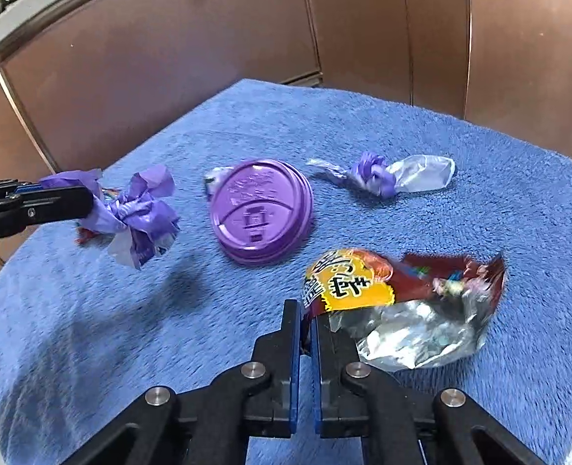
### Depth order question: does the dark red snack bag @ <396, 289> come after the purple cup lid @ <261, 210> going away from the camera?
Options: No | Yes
No

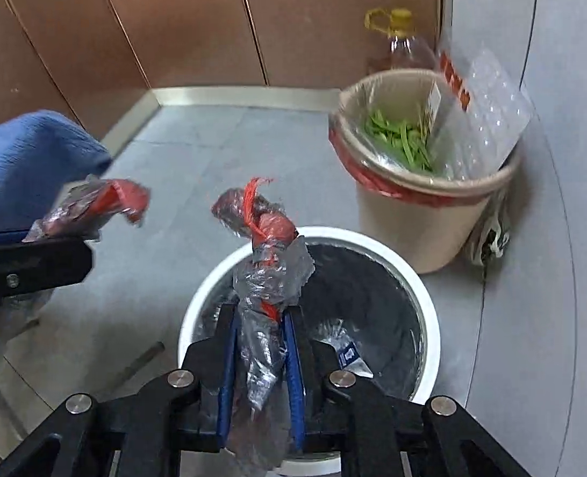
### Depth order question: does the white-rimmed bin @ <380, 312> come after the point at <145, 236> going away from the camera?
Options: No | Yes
No

